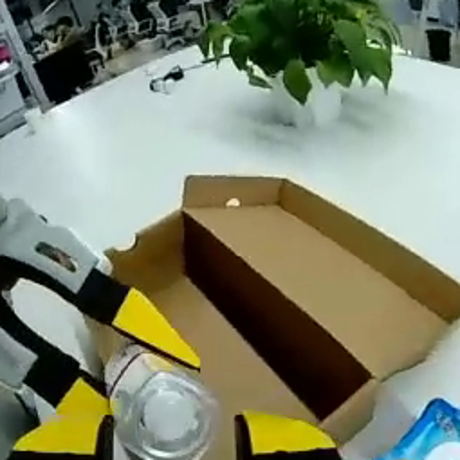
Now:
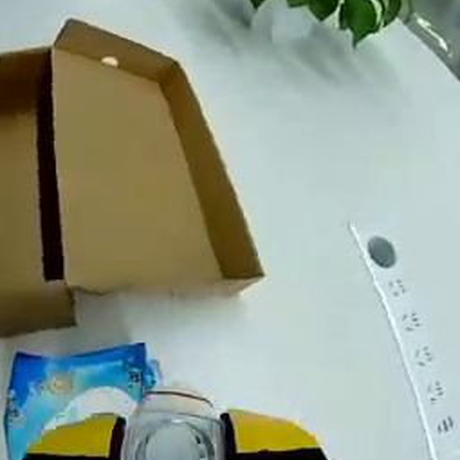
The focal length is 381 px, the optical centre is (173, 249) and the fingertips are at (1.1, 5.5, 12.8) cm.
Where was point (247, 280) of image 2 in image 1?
out of view
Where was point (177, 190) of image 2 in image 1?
[360, 275]
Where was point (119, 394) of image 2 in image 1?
[446, 446]
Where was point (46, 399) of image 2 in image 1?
out of view
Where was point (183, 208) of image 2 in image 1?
[377, 286]
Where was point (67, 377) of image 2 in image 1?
out of view
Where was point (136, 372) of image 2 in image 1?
[447, 421]
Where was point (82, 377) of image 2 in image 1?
[411, 456]
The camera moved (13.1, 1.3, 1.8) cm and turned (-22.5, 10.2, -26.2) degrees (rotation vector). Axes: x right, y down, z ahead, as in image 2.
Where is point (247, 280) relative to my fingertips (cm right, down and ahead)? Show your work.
Match in image 1: out of view, so can't triangulate
Depth by eye ≈ 29.8 cm
Right of the camera = (x − centre x) × depth ÷ focal length = (247 − 173) × 29.8 ÷ 381 = 5.8 cm
Down from the camera = (y − centre y) × depth ÷ focal length = (280 − 249) × 29.8 ÷ 381 = 2.4 cm
Offset = (right, down, depth) − fingertips = (5.8, 2.4, 29.8) − (1.1, 5.5, 12.8) = (4.7, -3.1, 17.0) cm
Is that point where the fingertips would close? no
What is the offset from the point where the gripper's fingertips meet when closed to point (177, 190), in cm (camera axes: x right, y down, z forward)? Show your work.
Match in image 1: (360, 275)
Lens distortion: too large to triangulate
Depth by eye ≈ 36.3 cm
Right of the camera = (x − centre x) × depth ÷ focal length = (177 − 173) × 36.3 ÷ 381 = 0.4 cm
Down from the camera = (y − centre y) × depth ÷ focal length = (190 − 249) × 36.3 ÷ 381 = -5.6 cm
Offset = (right, down, depth) − fingertips = (0.4, -5.6, 36.3) − (1.1, 5.5, 12.8) = (-0.7, -11.1, 23.5) cm
Is that point where the fingertips would close? no
